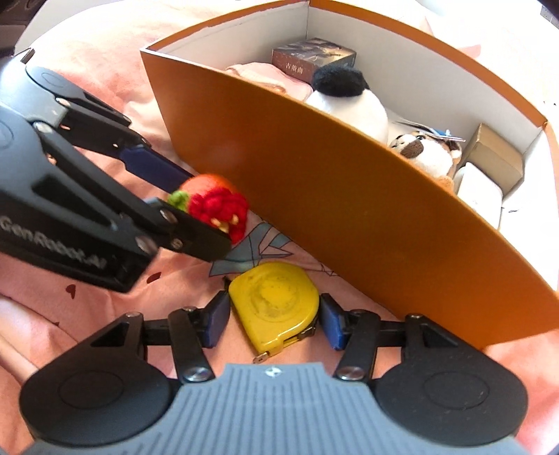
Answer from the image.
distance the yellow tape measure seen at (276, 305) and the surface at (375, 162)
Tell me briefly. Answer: Just about 82 mm.
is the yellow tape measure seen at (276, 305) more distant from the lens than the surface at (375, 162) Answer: Yes.
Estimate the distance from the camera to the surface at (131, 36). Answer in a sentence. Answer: The camera is 167 mm from the surface at (131, 36).
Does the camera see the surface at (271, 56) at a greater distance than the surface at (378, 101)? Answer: Yes.
